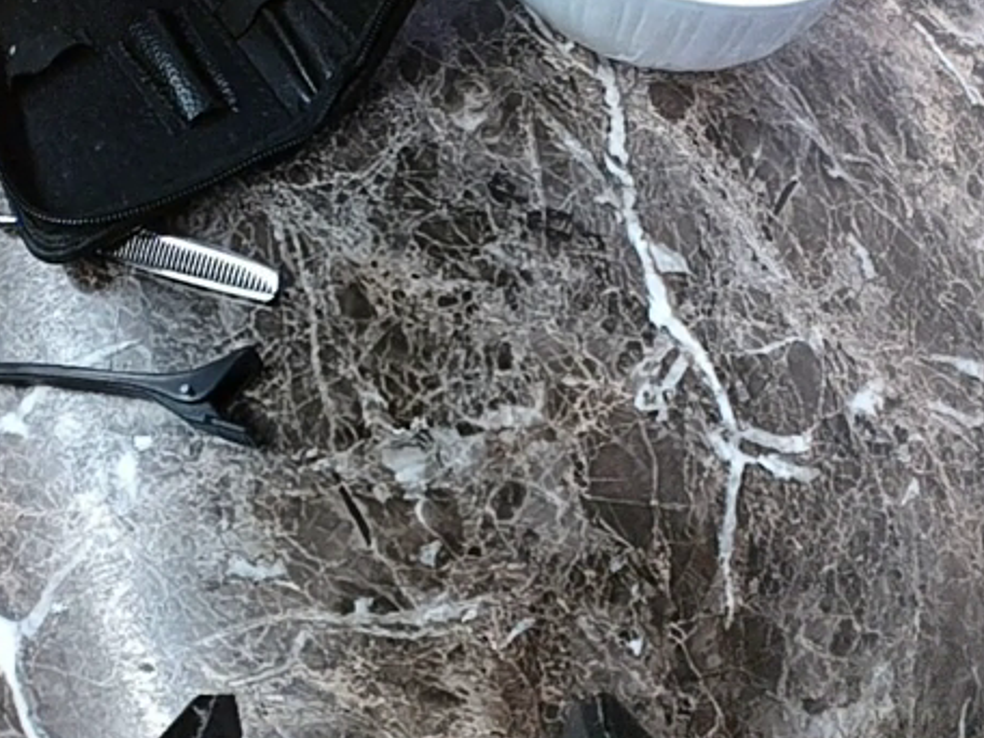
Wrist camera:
Would the black case seen at 149,59 have to move leftward in the picture to reach its centre?
a. yes
b. no
Answer: b.
If paint floods the photo upward from the bottom, does the toothed silver blade stay clear of it longer than the slim black clip?
a. no
b. yes
Answer: b.
If the slim black clip slid straight toward the gripper, which way would it move across this image, left or right?
a. right
b. left
Answer: a.
